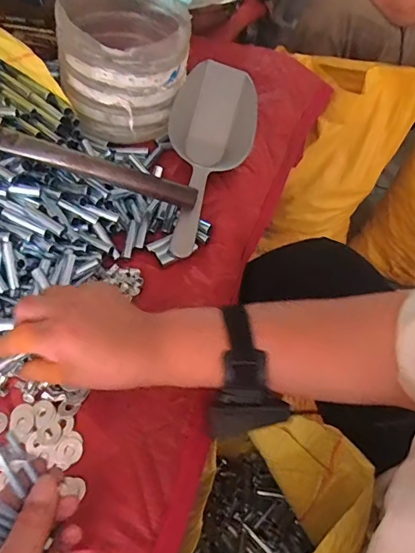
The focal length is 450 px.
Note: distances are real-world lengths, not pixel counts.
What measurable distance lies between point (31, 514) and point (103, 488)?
0.079 metres

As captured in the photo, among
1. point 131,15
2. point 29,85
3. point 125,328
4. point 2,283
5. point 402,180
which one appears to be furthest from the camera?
point 402,180

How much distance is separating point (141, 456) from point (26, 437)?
102 millimetres

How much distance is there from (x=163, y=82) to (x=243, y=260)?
228 millimetres

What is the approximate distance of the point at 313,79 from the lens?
0.720m

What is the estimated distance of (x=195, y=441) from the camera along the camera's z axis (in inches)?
16.38

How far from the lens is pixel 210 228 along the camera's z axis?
1.711ft

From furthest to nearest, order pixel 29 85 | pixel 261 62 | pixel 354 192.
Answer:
pixel 354 192, pixel 261 62, pixel 29 85

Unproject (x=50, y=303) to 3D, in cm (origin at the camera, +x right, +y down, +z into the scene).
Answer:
(-12.5, 2.1, 36.3)

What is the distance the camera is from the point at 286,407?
1.270 feet

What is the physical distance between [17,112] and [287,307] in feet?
1.174

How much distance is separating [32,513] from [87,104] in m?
0.432

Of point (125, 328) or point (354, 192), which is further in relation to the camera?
point (354, 192)

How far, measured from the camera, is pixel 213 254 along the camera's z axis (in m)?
0.510

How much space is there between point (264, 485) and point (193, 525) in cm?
15.9

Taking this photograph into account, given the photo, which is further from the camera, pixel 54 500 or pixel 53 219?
pixel 53 219

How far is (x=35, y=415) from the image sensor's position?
411 mm

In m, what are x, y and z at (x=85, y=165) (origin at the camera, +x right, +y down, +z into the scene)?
(-0.129, -0.118, 0.476)

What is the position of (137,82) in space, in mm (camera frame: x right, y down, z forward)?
(-80, -221, 506)

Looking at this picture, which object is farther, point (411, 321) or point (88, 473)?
point (88, 473)

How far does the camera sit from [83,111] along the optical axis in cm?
54.5

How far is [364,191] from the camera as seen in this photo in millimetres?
878

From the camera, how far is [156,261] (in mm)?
503
